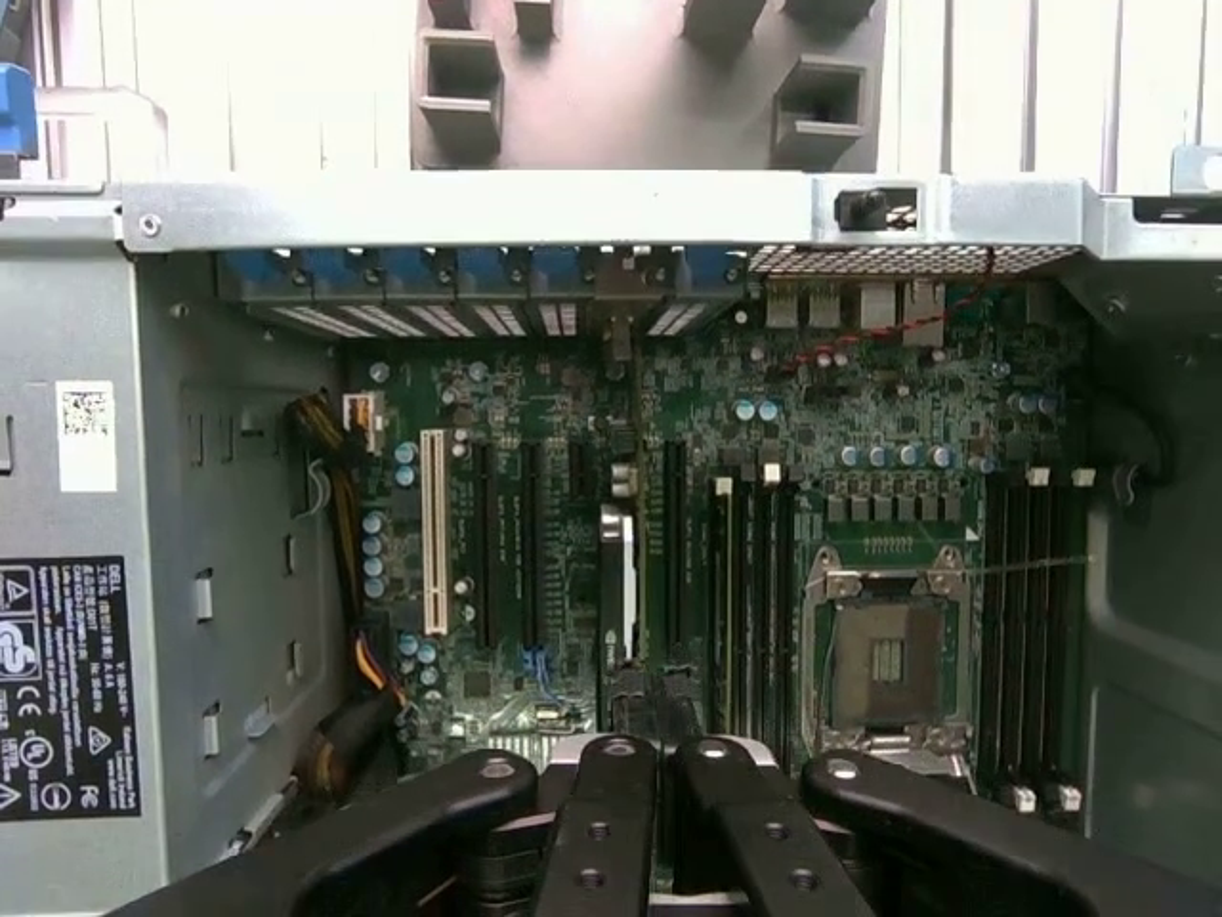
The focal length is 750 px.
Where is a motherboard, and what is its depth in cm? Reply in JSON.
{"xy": [718, 526], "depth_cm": 32.0}
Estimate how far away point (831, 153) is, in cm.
32.7
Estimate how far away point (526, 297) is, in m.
0.213
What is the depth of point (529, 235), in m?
0.172
